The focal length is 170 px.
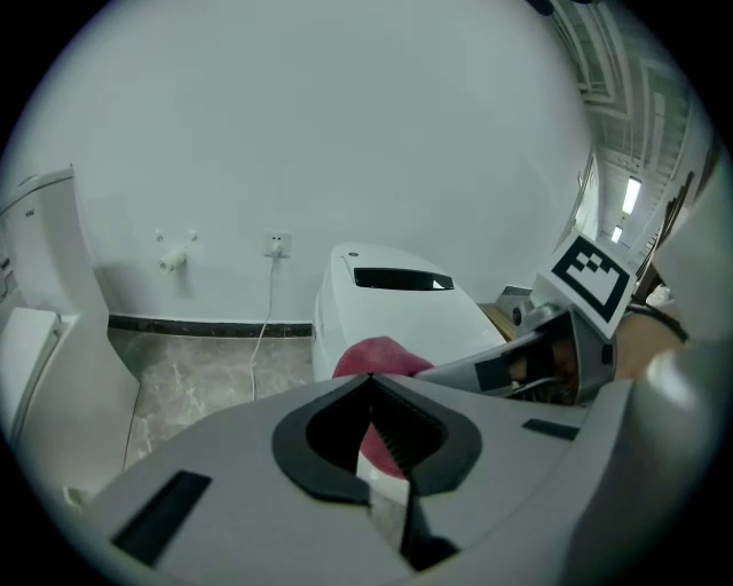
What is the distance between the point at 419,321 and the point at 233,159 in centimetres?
62.1

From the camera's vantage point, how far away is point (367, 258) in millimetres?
372

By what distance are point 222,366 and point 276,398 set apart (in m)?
0.727

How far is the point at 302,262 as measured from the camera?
1.886 ft

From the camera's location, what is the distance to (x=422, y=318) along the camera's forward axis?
0.308 m

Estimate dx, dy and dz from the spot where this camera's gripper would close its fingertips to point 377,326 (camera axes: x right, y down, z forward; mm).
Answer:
(8, -1, 149)

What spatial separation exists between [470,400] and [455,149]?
79.1 centimetres

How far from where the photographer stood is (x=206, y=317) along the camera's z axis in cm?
54.8

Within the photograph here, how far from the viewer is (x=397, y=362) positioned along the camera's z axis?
0.132m

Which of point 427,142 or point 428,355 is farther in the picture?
point 427,142

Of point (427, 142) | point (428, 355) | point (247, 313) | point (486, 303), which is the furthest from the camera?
point (486, 303)

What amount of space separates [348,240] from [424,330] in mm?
424

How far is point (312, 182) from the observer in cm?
44.7

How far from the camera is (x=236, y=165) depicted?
0.342m

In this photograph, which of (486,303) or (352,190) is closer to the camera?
(352,190)

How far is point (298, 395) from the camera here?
0.074 m

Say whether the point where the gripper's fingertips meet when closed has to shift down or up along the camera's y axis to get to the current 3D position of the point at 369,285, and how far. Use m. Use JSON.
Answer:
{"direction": "up", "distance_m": 0.066}

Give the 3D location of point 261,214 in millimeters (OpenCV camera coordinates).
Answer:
(-316, -235, 446)

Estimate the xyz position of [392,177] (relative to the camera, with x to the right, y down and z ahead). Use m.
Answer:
(0.084, -0.383, 0.511)

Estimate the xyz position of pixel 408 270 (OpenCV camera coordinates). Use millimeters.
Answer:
(92, -49, 377)

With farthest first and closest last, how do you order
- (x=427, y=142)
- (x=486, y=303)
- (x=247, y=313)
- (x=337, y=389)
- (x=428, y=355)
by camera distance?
(x=486, y=303) > (x=247, y=313) > (x=427, y=142) > (x=428, y=355) > (x=337, y=389)

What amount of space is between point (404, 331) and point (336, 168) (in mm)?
492

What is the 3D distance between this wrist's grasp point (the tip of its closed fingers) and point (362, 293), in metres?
0.199

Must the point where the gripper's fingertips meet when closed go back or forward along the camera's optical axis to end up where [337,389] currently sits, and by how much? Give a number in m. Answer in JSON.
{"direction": "back", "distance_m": 0.027}

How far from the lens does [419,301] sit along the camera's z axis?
344 millimetres

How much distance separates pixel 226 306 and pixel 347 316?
0.596 metres

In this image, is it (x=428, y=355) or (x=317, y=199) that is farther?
(x=317, y=199)
